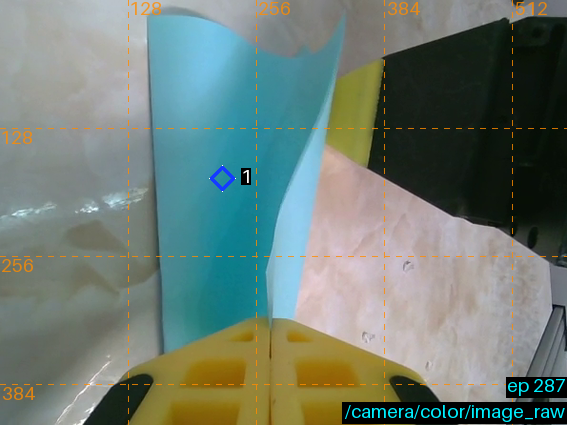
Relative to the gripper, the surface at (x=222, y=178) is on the left.
